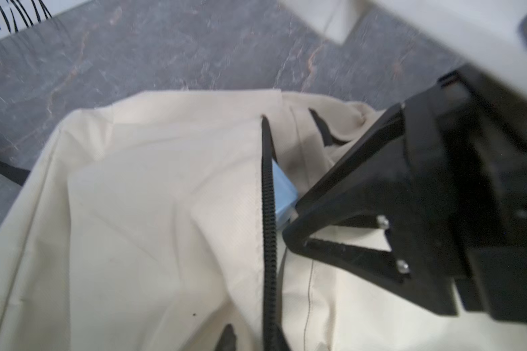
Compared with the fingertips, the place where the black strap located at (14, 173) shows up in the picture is higher.
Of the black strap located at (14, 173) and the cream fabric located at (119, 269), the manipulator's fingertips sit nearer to the cream fabric.
